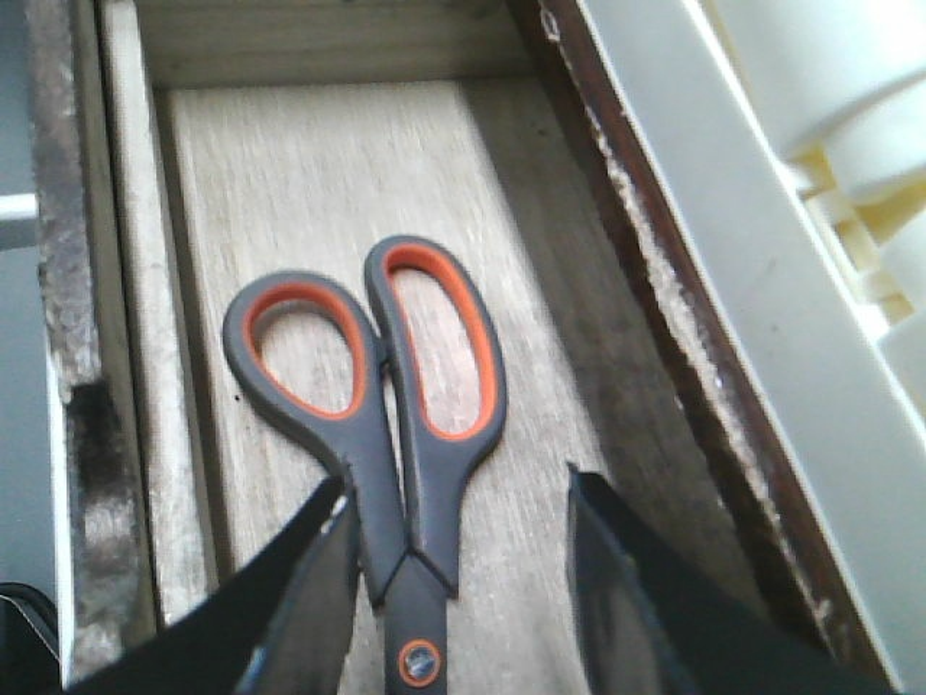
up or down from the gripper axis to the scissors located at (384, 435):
down
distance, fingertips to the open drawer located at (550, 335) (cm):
12.3
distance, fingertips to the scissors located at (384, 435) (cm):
7.9
